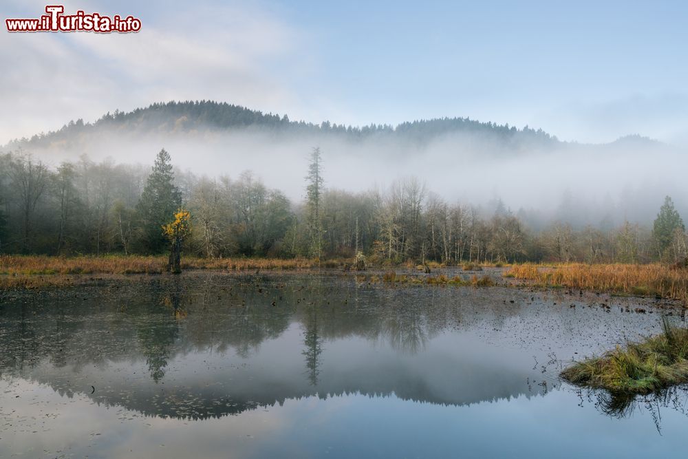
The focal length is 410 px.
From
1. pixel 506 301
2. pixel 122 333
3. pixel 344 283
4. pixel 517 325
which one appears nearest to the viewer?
pixel 122 333

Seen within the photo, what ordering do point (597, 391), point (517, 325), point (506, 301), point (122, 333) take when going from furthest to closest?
point (506, 301), point (517, 325), point (122, 333), point (597, 391)

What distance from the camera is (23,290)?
23.1 metres

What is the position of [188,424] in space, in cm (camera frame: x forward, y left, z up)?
(683, 257, -321)

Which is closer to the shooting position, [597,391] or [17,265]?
[597,391]

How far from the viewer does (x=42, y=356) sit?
10312mm

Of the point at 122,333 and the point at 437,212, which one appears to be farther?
the point at 437,212

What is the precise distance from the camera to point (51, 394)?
792 centimetres

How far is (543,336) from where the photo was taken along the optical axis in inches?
544

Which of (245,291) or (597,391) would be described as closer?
(597,391)

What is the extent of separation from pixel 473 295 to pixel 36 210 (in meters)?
64.9

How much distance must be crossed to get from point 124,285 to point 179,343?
17843 millimetres

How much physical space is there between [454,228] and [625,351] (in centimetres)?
6960

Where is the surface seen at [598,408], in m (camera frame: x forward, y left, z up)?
(8.12, -4.97, -3.50)

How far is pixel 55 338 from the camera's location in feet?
40.2

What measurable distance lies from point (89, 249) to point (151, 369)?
59.9 m

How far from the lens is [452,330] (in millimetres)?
14781

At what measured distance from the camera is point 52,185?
197 feet

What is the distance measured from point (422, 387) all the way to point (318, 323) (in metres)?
7.23

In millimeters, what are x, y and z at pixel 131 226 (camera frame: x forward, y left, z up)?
(60906, 31256, 404)

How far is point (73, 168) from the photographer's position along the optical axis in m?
68.2

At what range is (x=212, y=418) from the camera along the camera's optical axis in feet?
23.2

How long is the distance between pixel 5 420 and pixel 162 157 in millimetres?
64523
